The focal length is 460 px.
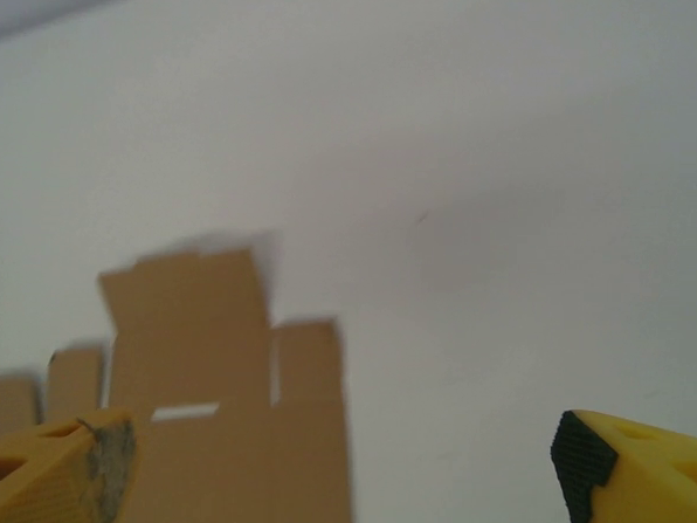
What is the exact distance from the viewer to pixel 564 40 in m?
0.265

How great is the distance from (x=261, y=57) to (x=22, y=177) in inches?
8.10

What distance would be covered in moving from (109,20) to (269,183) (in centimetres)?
24.7

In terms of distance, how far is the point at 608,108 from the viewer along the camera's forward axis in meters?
0.243

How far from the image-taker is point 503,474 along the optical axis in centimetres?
19.5

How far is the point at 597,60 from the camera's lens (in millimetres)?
255

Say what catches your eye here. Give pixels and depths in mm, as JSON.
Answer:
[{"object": "paper box", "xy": [200, 335], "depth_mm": 257}]

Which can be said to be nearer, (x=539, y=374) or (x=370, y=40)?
(x=539, y=374)

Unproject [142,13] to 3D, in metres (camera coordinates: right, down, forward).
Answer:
(-0.173, -0.208, 0.379)

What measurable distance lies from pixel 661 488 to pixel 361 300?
17.9 centimetres

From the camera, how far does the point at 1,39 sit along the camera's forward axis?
1.381ft

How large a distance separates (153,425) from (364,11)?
294mm

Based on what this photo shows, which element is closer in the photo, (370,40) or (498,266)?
(498,266)

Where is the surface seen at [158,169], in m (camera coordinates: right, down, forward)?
(-0.130, -0.063, 0.310)

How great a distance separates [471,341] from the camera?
0.219m

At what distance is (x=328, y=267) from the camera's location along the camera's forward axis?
0.825ft

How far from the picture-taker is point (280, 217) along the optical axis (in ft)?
0.891

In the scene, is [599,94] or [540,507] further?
[599,94]
